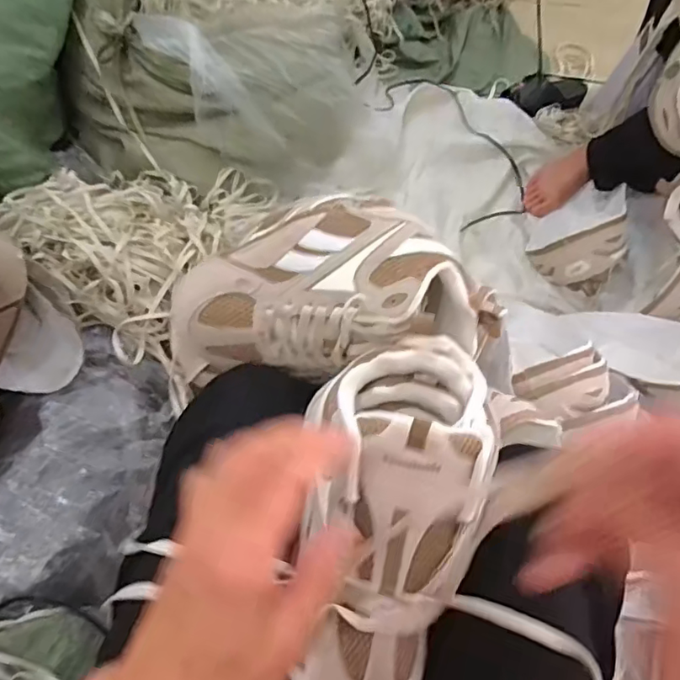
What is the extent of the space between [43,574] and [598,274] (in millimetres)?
890

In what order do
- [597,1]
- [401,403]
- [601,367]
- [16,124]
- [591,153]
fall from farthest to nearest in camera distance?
[597,1], [591,153], [16,124], [601,367], [401,403]

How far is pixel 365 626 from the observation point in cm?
34.4

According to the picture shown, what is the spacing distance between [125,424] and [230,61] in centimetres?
63.2

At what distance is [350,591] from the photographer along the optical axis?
360 millimetres

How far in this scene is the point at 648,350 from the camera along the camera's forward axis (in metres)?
0.856

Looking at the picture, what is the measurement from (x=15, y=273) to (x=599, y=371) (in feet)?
2.291

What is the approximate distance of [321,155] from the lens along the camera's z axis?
1.040 metres

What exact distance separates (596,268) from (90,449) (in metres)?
0.805

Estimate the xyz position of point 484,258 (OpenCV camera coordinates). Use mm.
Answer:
(264, -148, 1018)

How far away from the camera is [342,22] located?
110.4 centimetres

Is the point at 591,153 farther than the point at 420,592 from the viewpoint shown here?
Yes

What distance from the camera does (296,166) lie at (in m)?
1.024

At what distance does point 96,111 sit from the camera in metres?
1.009

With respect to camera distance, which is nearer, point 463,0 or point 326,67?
point 326,67

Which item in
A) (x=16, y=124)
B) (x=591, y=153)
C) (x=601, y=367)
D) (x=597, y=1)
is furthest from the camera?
(x=597, y=1)

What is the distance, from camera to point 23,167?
0.902 m

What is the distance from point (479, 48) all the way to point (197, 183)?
2.693ft

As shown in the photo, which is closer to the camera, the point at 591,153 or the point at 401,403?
the point at 401,403

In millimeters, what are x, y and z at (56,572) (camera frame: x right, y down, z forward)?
(-319, 262, 628)

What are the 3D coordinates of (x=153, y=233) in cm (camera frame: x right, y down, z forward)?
(-27.9, -15.9, 83.4)

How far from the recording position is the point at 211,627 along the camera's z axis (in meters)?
0.204

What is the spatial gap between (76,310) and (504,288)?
69.4 centimetres
